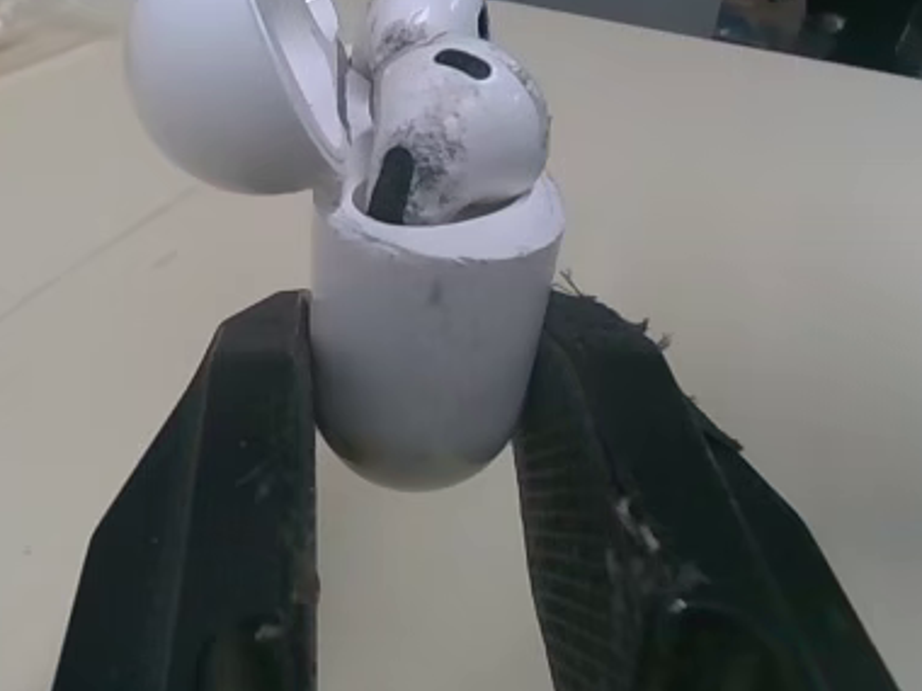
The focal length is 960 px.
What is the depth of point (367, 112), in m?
0.075
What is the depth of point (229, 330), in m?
0.085
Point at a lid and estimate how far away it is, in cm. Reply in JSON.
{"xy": [231, 35], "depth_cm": 6.6}
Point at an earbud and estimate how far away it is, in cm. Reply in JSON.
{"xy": [459, 149], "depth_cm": 7.1}
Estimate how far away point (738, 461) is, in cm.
6.6
